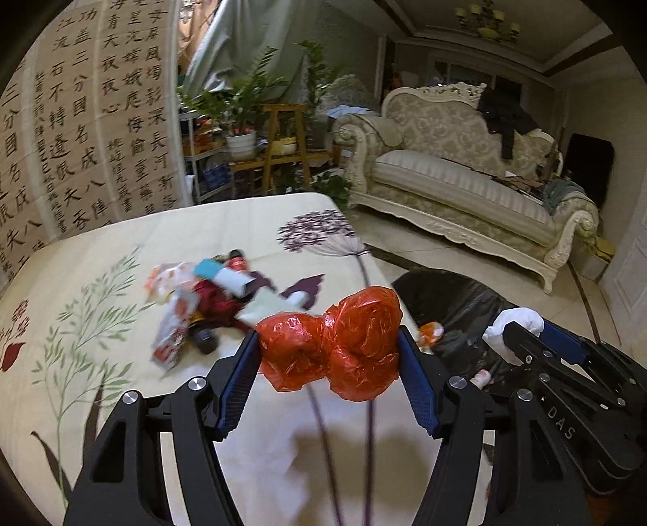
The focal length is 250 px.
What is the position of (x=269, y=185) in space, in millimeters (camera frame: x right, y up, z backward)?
(-308, 473, -1270)

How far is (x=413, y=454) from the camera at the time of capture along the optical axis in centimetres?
12.9

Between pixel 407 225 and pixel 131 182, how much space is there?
5.398 feet

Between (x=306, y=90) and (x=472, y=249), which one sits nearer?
(x=306, y=90)

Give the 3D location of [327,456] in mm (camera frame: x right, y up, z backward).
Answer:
(1, -121, -130)

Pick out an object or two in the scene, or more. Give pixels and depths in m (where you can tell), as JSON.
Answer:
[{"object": "crumpled red plastic bag", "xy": [336, 340], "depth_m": 0.104}, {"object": "calligraphy screen", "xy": [81, 121]}, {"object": "bin", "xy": [457, 295], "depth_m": 0.413}]

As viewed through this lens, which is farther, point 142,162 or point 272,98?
point 272,98

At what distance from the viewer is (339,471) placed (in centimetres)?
12.2

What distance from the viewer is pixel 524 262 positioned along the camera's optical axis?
1.22 meters

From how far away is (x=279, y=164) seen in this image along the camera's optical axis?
1.21m

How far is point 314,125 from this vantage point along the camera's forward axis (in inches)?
45.06

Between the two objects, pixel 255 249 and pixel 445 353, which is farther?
pixel 445 353

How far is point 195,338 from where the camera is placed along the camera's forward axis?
17.7 cm

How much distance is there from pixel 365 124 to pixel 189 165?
1067 mm

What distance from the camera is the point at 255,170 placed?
1281 mm

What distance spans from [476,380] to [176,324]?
0.40 m

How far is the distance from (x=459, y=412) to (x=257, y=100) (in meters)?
1.54

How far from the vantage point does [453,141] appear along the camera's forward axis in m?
1.58
